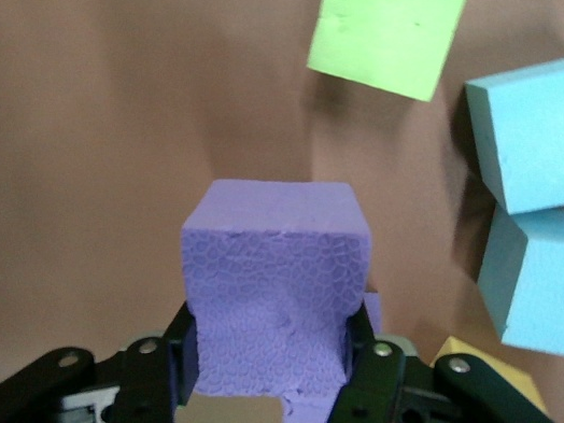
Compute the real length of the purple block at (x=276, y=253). ~78 millimetres
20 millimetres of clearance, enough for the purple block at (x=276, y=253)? Nope
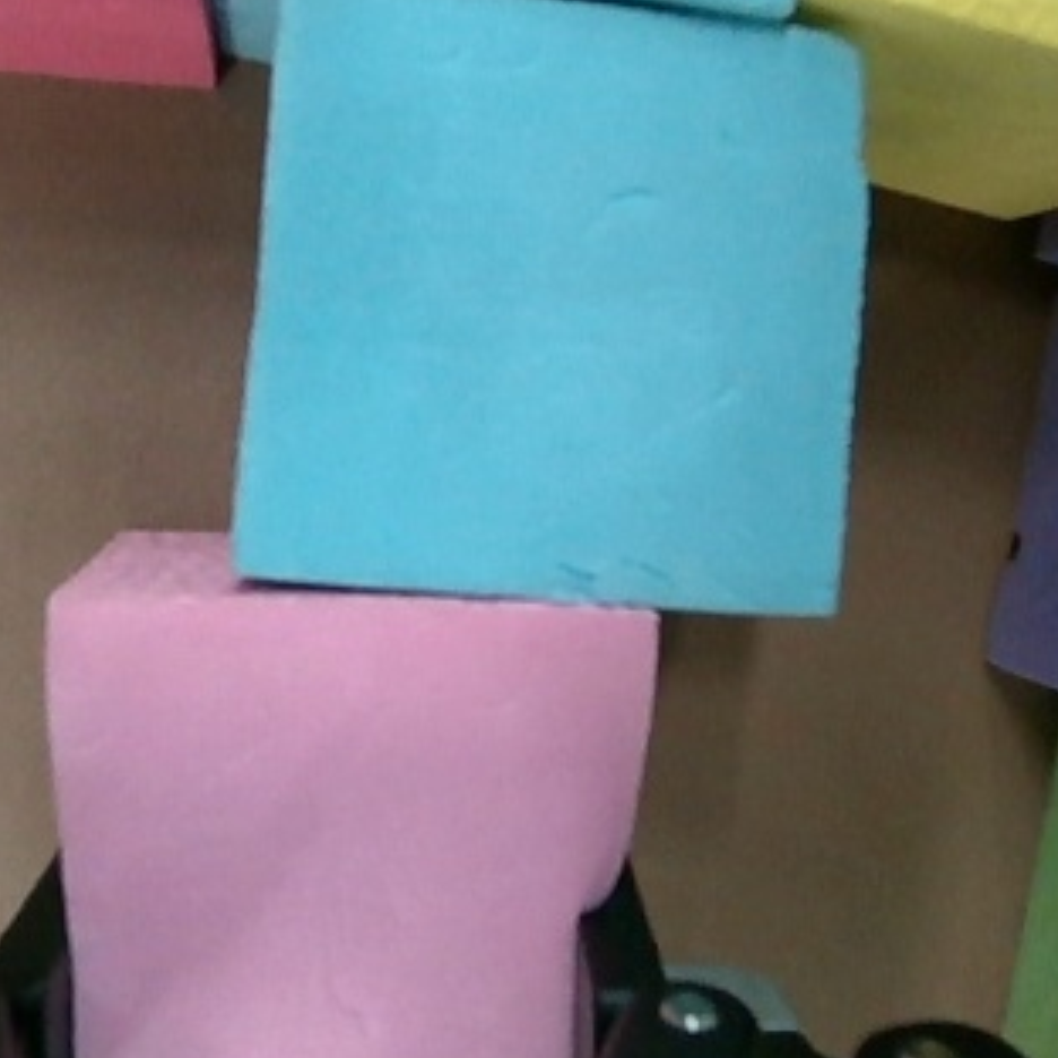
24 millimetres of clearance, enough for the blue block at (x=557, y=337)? Nope
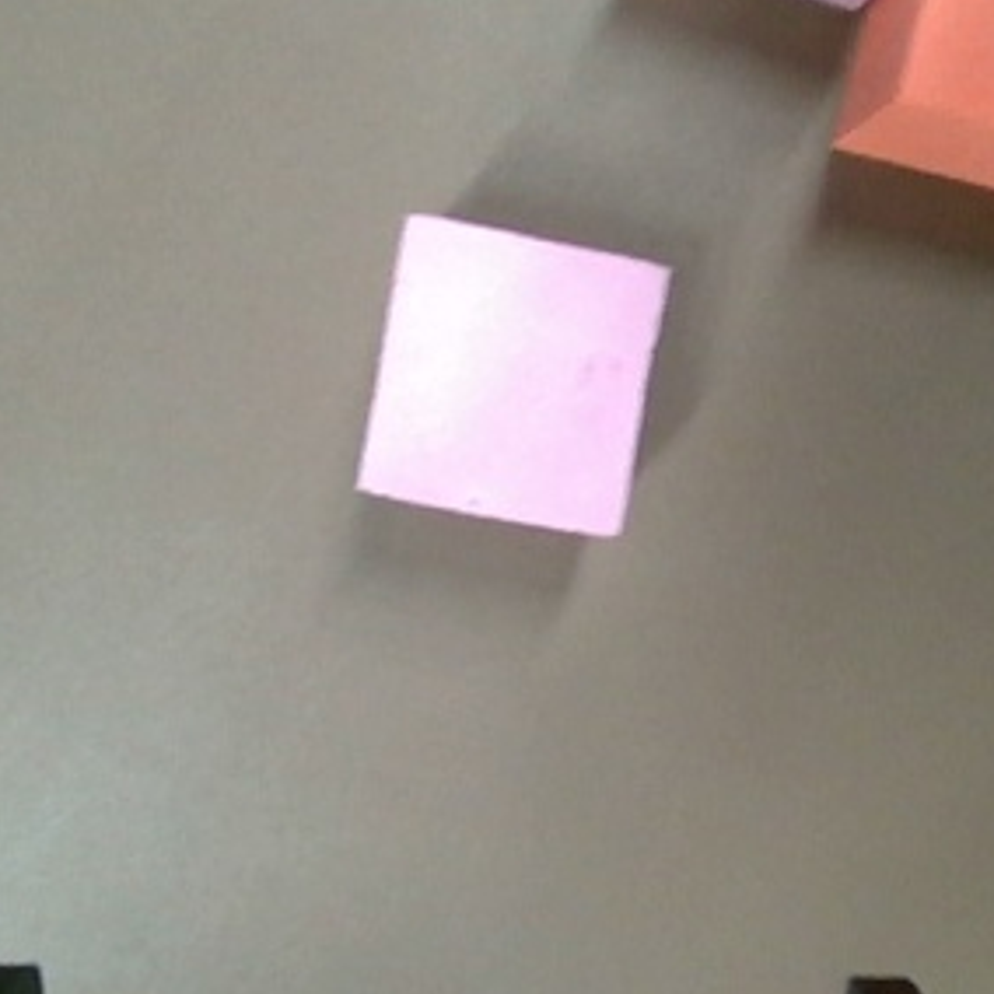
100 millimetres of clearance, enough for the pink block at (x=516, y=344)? Yep
